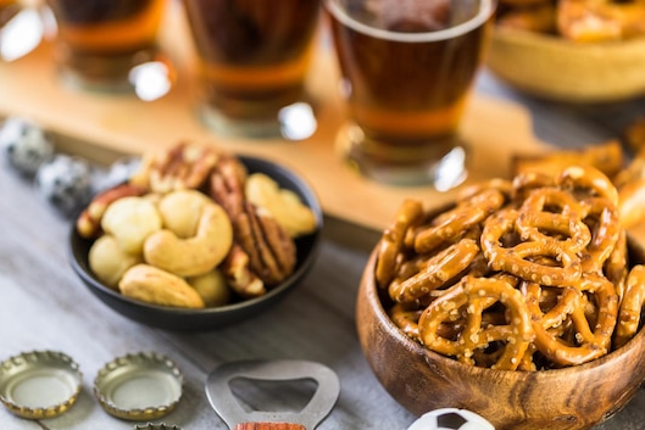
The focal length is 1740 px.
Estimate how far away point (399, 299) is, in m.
0.59
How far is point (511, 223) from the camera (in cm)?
59.4
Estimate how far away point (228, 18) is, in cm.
71.4
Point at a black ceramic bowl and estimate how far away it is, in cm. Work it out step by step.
Pixel: (217, 312)
Opposite edges: (110, 307), (322, 227)
Span in the image = sqrt((322 - 110)^2 + (307 - 227)^2) = 227 px
Actual span ≈ 8.2 cm
Distance = focal length * actual span / span in the image = 1740 * 8.2 / 227 = 62.9 cm
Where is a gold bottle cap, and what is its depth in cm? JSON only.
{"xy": [38, 384], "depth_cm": 63.3}
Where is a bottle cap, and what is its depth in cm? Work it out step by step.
Pixel: (139, 386)
Opposite edges: (94, 390), (183, 383)
Span in the image = sqrt((183 - 94)^2 + (390 - 383)^2) = 89 px
Actual span ≈ 3.2 cm
Distance = focal length * actual span / span in the image = 1740 * 3.2 / 89 = 62.6 cm
